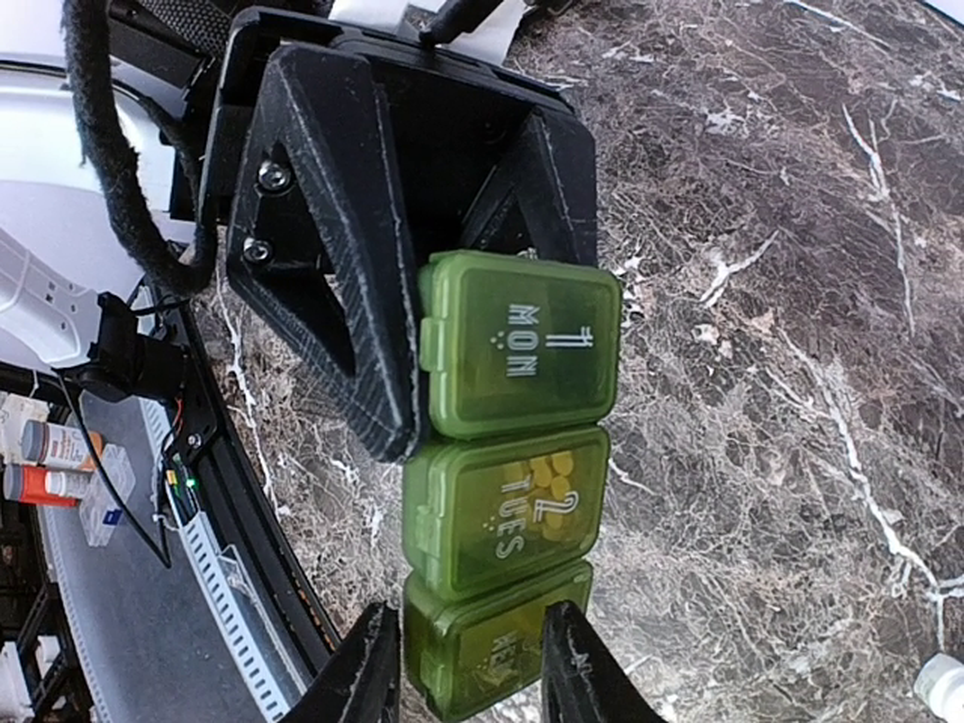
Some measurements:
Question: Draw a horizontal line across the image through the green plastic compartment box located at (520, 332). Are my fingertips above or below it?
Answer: Below

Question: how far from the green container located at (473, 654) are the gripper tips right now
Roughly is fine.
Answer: About 10 mm

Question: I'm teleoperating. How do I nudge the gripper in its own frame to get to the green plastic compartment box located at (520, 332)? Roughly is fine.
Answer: 8 mm to the right, 56 mm up and 14 mm forward

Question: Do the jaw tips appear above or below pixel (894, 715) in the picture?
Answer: Above

